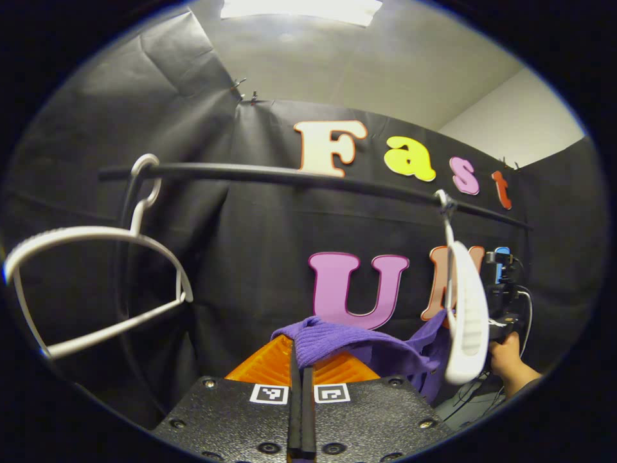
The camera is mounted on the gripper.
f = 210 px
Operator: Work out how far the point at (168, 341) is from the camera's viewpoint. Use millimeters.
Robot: 331 millimeters, roughly.
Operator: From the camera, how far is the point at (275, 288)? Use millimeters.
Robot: Roughly 512 millimeters.
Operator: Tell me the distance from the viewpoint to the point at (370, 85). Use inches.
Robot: The point at (370, 85) sits about 54.2 inches away.
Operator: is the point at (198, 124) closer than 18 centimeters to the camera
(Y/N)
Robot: N
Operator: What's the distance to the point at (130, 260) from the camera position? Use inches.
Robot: The camera is 10.0 inches from the point at (130, 260).
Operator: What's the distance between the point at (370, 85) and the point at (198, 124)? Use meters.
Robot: About 1.771 meters, straight-line.
